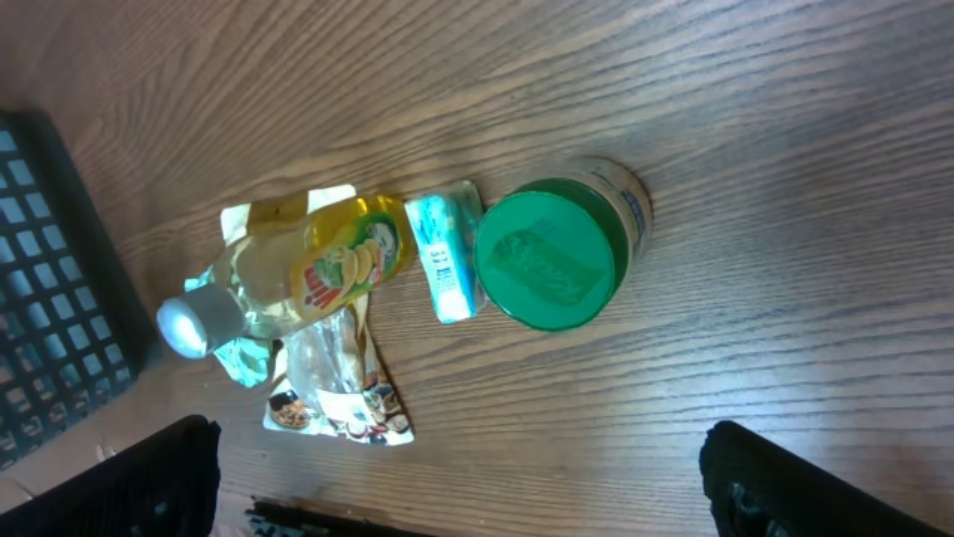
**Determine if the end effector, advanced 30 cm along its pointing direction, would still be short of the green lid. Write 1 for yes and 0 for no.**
0

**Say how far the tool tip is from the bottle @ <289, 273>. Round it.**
Around 19 cm.

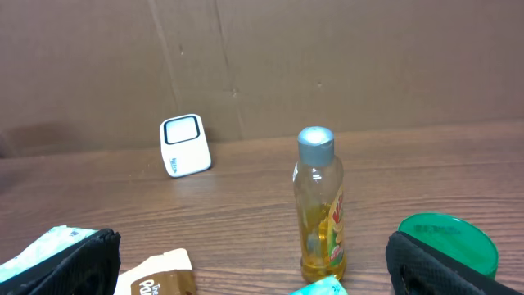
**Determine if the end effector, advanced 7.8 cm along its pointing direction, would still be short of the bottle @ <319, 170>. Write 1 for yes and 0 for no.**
1

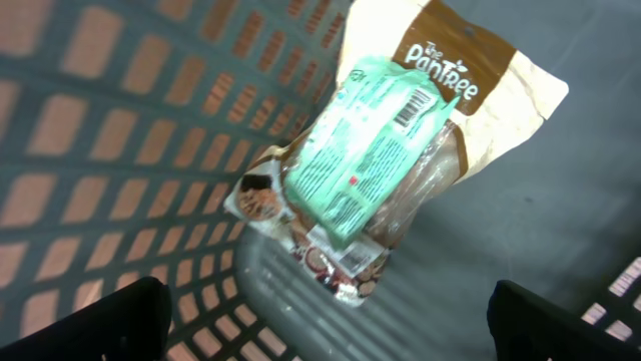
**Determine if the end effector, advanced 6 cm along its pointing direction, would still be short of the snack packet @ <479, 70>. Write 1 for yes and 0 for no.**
1

